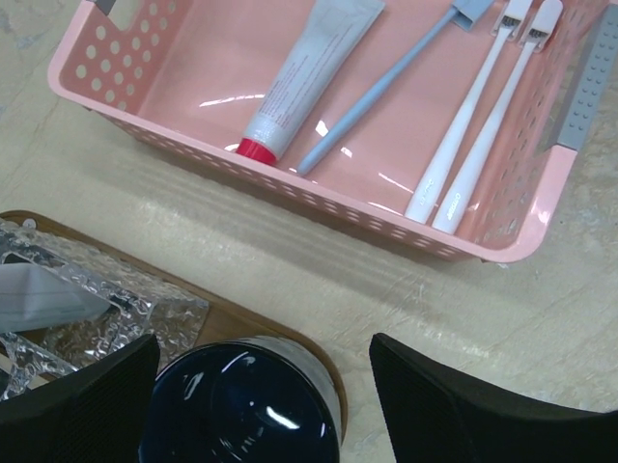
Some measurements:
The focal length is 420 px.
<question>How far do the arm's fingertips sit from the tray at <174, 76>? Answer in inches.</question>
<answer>It's 10.4 inches.</answer>
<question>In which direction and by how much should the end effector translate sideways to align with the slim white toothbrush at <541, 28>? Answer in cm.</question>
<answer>My estimate is 18.2 centimetres to the right.</answer>
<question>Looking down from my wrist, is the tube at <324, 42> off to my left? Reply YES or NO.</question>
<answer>NO</answer>
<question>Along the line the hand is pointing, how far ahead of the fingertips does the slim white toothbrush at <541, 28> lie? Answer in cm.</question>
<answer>Roughly 20.6 centimetres.</answer>
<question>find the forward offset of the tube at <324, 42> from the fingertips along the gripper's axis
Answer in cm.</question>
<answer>Something like 22.8 centimetres.</answer>
